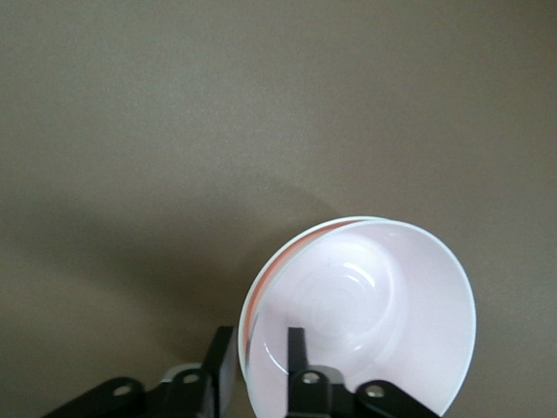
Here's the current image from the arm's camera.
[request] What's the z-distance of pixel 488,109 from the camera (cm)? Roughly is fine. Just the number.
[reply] 23
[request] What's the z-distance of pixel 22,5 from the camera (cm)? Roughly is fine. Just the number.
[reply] 19
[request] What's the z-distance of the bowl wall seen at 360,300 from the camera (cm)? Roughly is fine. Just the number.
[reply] 22
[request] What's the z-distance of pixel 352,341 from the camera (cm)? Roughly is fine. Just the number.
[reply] 23
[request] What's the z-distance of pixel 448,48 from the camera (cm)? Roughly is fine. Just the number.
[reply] 22
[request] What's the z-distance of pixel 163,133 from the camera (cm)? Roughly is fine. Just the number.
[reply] 21
